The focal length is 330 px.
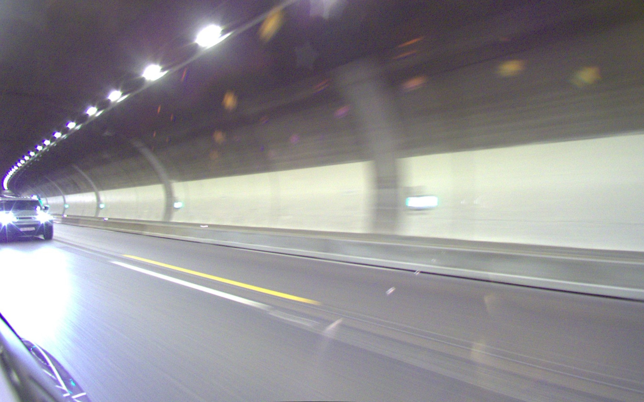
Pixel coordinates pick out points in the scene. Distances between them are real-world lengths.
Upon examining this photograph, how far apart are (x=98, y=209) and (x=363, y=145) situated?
126 feet

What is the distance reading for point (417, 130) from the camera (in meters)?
12.0

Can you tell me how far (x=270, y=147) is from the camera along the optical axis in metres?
17.0

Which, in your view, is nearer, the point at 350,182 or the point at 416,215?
the point at 416,215

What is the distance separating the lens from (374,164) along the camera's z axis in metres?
13.7

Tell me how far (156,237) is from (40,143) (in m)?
27.6

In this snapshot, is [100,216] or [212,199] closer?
[212,199]

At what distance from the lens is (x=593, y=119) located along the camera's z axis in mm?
8974

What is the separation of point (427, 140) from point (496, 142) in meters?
2.21

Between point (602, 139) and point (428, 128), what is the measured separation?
187 inches

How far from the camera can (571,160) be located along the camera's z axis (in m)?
9.55

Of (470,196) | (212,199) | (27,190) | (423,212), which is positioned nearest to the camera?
(470,196)

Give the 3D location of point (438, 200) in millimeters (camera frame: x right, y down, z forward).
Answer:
(4411, 6, 12165)

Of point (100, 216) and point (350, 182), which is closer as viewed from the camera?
point (350, 182)

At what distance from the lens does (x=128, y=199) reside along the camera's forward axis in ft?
107

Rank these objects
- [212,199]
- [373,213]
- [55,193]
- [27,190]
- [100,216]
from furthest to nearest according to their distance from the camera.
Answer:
[27,190], [55,193], [100,216], [212,199], [373,213]

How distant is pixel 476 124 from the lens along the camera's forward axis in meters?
10.8

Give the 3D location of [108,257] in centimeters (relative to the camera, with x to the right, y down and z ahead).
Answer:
(-629, 170, 1010)

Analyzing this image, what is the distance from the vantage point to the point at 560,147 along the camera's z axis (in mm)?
9671

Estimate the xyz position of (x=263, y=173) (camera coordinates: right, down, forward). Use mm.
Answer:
(-2946, -1401, 18390)

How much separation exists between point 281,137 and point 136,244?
7.77 m

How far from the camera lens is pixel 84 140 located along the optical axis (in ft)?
93.2

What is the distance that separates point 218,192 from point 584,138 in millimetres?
18746
